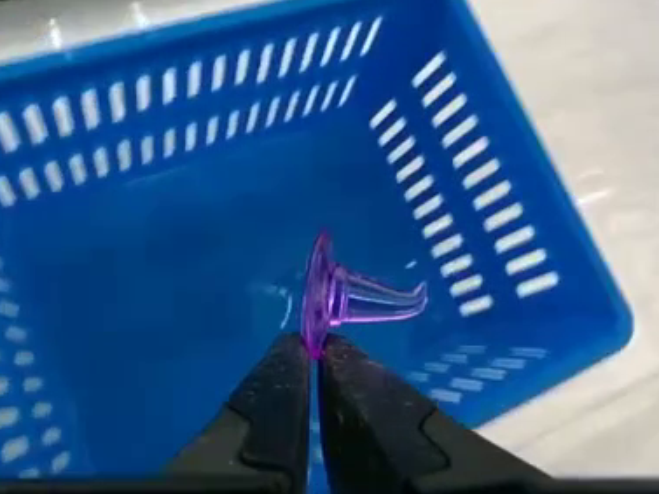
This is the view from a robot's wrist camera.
- depth of the blue basket seen at (221, 240): 17.9 centimetres
- farthest of pixel (418, 344) and pixel (497, 81): Pixel (418, 344)
- range to pixel (194, 91): 15.2 centimetres
- farther from lens, pixel (478, 454) or pixel (373, 271): Pixel (373, 271)
- distance camera to pixel (499, 166): 16.7 centimetres
- pixel (408, 288) camera depth: 19.4 centimetres
